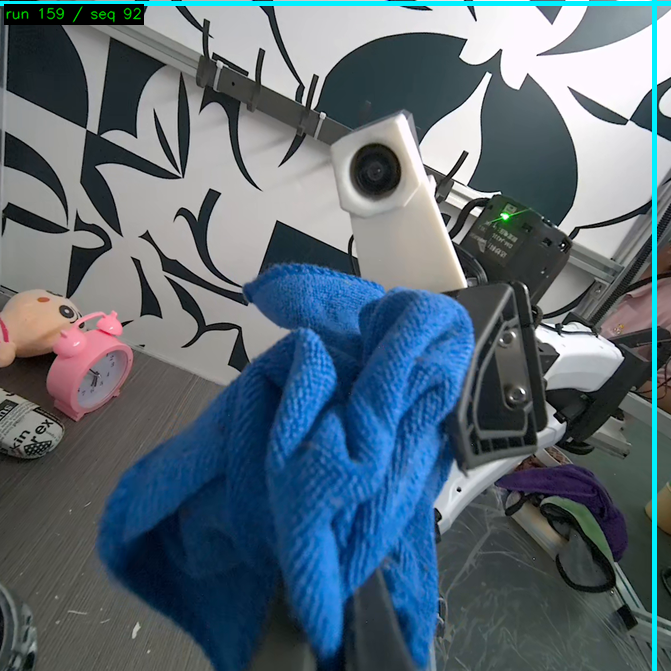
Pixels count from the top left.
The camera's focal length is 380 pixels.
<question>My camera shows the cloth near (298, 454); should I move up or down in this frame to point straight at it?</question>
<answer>Up</answer>
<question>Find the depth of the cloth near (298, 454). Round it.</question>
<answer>About 7 cm</answer>
